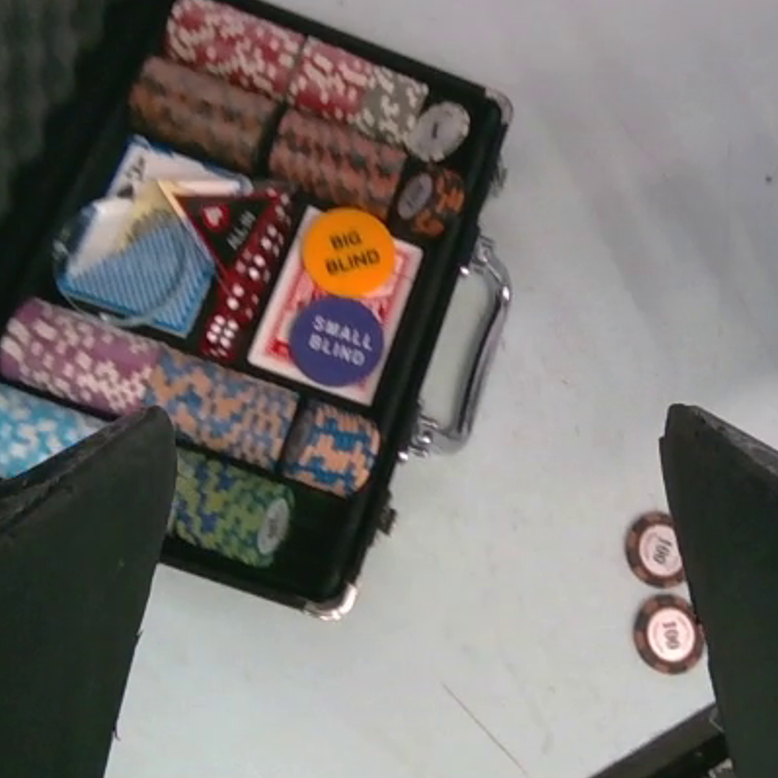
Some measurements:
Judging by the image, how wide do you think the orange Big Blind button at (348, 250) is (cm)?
5.0 cm
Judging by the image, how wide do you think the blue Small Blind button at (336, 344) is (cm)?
4.7 cm
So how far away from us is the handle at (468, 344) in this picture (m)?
0.467 m
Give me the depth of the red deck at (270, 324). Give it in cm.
42.5 cm
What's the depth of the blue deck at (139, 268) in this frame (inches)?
16.3 in
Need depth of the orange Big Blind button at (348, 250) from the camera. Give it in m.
0.439 m
